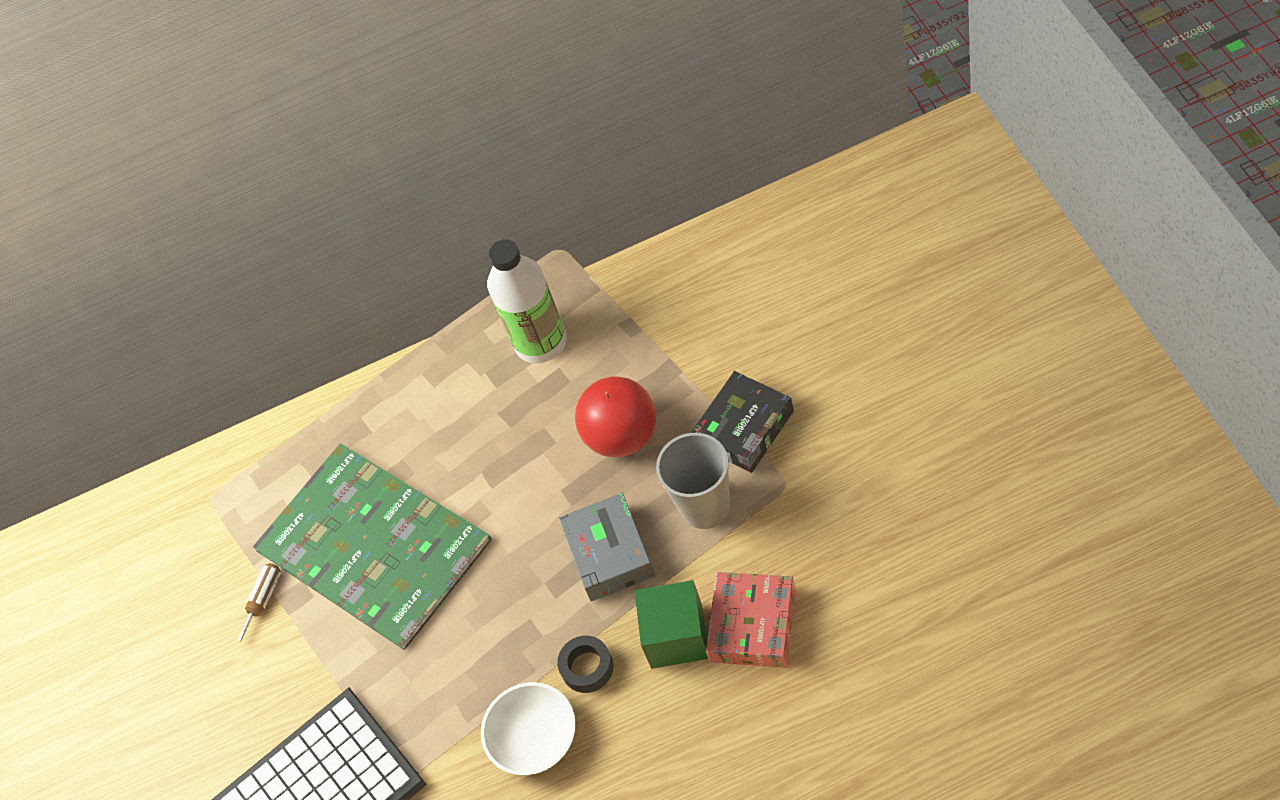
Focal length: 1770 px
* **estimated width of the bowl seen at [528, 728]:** 0.3 feet.
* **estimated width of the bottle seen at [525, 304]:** 0.2 feet.
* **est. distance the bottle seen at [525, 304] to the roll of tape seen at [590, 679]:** 1.3 feet.
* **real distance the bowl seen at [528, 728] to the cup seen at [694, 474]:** 1.0 feet.
